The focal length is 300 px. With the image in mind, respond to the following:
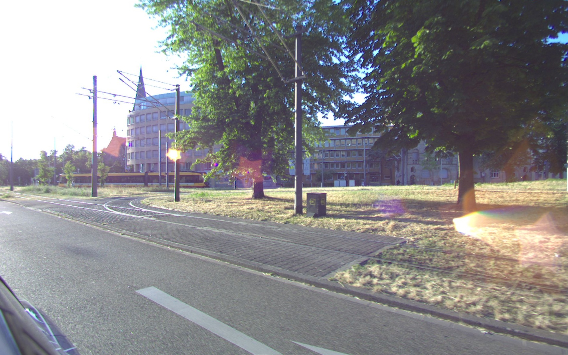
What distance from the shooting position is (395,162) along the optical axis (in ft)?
256

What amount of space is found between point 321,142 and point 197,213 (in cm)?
1051

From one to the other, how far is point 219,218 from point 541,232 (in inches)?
387

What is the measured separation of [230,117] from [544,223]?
13.1 m

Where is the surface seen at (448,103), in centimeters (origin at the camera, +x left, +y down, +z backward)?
(-590, -246, -1028)

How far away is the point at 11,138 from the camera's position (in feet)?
160

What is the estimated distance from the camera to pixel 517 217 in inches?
355

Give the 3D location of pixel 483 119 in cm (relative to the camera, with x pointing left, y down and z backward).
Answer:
(-676, -184, -978)

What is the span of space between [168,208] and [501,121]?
14544mm

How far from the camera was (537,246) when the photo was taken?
622cm

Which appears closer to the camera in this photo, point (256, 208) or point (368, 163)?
point (256, 208)

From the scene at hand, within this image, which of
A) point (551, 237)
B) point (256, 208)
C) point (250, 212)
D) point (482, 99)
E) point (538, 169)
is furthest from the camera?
point (538, 169)

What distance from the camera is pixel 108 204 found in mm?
20097

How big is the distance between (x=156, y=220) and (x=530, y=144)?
41.3 ft

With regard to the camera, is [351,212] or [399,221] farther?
[351,212]

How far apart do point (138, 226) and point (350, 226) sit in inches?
274

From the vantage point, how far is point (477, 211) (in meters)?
10.2

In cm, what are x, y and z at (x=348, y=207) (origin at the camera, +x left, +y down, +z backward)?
(-298, 132, -1280)

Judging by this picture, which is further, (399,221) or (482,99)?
(482,99)

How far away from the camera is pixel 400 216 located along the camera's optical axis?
9.83 meters

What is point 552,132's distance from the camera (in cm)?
1469

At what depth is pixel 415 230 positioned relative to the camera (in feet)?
26.1

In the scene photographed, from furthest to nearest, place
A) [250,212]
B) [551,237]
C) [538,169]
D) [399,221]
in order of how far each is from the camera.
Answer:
[538,169] → [250,212] → [399,221] → [551,237]
